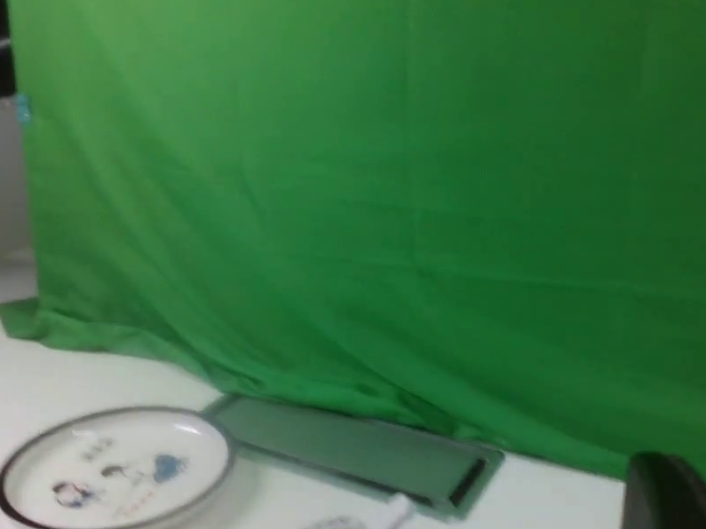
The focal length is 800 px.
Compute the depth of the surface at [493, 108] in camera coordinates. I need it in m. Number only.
0.671
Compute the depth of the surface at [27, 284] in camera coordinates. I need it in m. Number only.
1.133
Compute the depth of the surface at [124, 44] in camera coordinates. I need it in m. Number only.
0.864
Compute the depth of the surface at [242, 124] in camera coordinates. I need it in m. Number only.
0.809
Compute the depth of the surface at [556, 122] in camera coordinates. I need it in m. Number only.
0.647
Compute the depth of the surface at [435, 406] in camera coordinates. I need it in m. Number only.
0.764
